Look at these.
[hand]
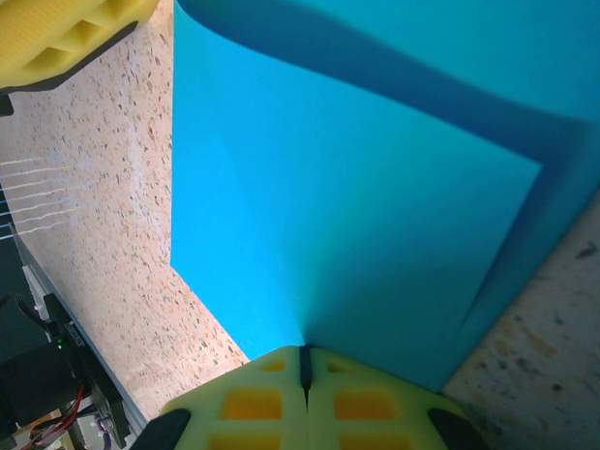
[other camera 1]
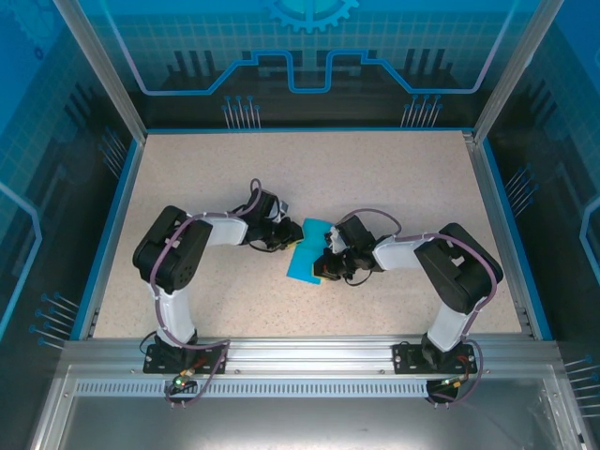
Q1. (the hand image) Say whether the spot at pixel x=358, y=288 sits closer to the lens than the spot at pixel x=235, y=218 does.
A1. yes

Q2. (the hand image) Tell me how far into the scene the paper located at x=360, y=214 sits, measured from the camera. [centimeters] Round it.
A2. 7

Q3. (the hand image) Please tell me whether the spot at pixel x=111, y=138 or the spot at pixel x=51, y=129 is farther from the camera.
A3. spot at pixel x=51, y=129

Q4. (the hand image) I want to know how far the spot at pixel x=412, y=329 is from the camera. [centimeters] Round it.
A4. 7

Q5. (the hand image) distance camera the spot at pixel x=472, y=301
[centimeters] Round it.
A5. 6

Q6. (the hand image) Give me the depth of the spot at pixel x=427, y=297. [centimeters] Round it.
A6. 6

